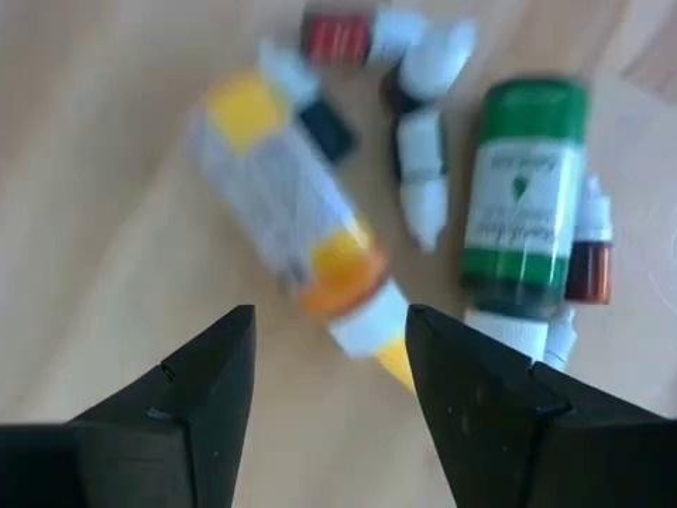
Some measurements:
Q: The larger green bottle @ (522, 198) — depth?
A. 6.1 inches B. 11.7 inches C. 43.2 inches D. 22.4 inches
A: A
Q: How far does point (110, 23) lie from the point of view of this shot?
A. 6.2 inches B. 3.5 inches
A: A
Q: how far away is the yellow-orange bottle @ (296, 212) from the camera in this shot
A. 5.4 inches B. 2.2 inches C. 1.4 inches D. 3.4 inches
A: A
Q: How much more distant from the viewpoint is point (557, 62) than point (59, 74)?
A. 1.5 inches B. 4.9 inches C. 3.3 inches D. 2.2 inches
A: A
Q: need distance the larger green bottle @ (522, 198) to the yellow-orange bottle @ (296, 212)
A. 4.9 inches B. 2.9 inches
A: B
Q: Point (66, 486) is how far from point (59, 74)?
A. 9.7 inches B. 2.9 inches C. 4.4 inches D. 6.5 inches
A: D
Q: In this image, which is closer: point (639, 394) or point (559, 282)?
A. point (559, 282) B. point (639, 394)
A: A
Q: Tell which is farther away: point (618, 113) or point (66, 486).
A. point (618, 113) B. point (66, 486)
A: A
